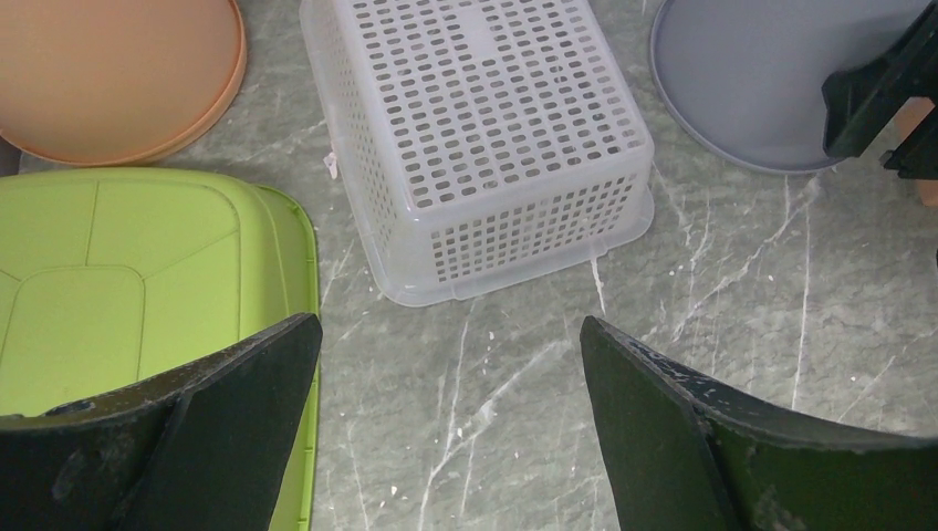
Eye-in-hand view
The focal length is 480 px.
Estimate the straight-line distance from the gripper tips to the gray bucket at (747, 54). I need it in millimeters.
375

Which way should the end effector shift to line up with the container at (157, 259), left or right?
left

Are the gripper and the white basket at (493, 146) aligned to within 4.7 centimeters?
No

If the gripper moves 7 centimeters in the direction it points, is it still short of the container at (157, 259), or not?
Yes

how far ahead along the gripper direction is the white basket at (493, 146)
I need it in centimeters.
21

